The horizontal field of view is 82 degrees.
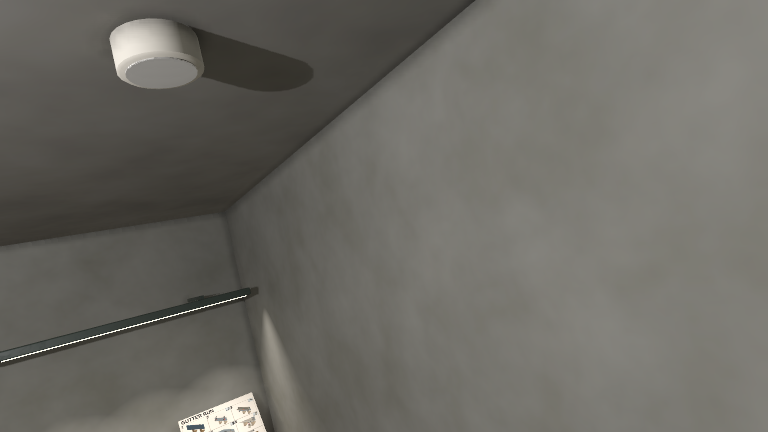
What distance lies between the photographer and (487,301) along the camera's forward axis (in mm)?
1098

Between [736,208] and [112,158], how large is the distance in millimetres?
1574

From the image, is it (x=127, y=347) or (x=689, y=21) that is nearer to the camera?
(x=689, y=21)

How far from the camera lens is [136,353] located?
244.7 centimetres

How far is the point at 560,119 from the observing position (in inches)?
33.86

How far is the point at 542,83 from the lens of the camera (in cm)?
87.9

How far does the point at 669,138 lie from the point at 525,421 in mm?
723

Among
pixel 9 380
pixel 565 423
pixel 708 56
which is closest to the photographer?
pixel 708 56

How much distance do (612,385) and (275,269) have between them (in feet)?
5.71

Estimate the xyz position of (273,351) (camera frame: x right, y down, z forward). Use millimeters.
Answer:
(-634, 777, 2521)

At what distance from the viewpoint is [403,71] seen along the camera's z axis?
47.74 inches

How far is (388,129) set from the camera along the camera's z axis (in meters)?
1.31

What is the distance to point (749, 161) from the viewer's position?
2.080 feet

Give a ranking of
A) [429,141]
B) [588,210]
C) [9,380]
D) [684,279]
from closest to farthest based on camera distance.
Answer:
[684,279] → [588,210] → [429,141] → [9,380]

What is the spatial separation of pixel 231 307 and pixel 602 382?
2361 millimetres

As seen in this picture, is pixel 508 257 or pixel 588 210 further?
pixel 508 257

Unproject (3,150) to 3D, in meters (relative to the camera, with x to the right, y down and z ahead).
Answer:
(-0.981, -0.169, 1.133)

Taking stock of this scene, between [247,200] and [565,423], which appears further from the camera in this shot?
[247,200]

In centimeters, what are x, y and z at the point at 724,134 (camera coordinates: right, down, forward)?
(50.5, -12.1, 65.3)

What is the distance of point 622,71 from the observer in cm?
75.3

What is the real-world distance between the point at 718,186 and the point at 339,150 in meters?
1.13

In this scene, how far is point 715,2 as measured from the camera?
0.64 meters

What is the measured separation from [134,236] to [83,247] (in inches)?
9.86
